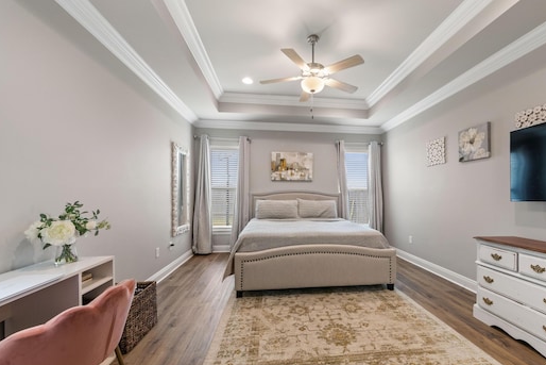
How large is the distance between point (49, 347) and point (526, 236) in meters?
3.38

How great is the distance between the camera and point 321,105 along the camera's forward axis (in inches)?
175

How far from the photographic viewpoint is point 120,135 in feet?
8.49

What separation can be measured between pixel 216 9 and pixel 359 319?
10.2 ft

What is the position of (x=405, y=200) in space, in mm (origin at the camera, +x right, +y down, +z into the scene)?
(2366, 328, 4120)

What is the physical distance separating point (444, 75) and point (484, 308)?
248 cm

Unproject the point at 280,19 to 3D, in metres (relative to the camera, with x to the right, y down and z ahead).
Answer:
(0.11, -1.57, 2.48)

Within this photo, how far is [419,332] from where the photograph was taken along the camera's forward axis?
6.08 feet

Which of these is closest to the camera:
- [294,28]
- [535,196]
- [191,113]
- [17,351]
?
[17,351]

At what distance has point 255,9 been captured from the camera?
2366mm

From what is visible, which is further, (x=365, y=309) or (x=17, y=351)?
(x=365, y=309)

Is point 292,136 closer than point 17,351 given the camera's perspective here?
No

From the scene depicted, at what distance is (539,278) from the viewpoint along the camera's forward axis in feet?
5.11

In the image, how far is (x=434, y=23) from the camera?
2354 millimetres

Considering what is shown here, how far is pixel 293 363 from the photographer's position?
5.29ft

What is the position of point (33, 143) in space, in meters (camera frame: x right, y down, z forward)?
(-1.46, -0.23, 1.70)

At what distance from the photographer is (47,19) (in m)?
1.84

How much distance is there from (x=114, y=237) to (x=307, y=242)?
1904 mm

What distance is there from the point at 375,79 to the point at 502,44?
1559 mm

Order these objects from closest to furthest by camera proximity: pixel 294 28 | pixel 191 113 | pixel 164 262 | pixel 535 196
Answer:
pixel 535 196, pixel 294 28, pixel 164 262, pixel 191 113

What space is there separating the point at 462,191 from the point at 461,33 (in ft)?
5.64

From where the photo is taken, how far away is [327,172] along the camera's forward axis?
196 inches

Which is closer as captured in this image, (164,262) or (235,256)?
(235,256)
